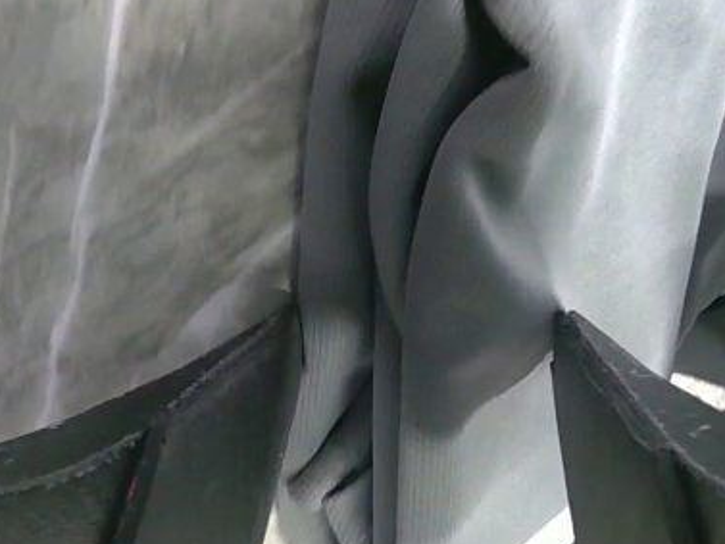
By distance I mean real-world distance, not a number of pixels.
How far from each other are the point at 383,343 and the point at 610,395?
0.057 metres

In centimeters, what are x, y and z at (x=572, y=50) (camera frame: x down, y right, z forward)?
(-3.3, 3.2, 10.9)

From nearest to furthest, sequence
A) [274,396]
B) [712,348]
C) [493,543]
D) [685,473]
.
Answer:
1. [685,473]
2. [274,396]
3. [493,543]
4. [712,348]

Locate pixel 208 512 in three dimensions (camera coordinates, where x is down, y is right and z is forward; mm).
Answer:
(32, -20, 106)

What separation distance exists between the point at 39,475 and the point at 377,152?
0.070 metres

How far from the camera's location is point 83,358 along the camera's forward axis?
127 millimetres

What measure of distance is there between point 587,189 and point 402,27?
0.048 metres

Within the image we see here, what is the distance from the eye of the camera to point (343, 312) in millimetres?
148

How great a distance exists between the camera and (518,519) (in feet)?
0.628

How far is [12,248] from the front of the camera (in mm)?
108

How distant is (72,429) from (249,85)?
0.055m

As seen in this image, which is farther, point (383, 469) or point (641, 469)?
point (383, 469)

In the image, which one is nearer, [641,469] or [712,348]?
[641,469]

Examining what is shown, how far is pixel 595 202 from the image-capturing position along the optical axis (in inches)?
5.70

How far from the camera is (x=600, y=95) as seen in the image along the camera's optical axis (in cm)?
12.3

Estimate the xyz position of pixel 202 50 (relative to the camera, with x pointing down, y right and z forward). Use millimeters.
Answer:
(-31, -22, 108)

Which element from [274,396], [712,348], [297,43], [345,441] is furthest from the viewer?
[712,348]

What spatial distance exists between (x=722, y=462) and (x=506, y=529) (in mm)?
125

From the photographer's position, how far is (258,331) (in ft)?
0.431

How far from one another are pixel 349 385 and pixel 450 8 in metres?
0.084

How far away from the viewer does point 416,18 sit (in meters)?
0.109

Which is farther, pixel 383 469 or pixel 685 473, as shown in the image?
pixel 383 469

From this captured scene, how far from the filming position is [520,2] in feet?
0.340
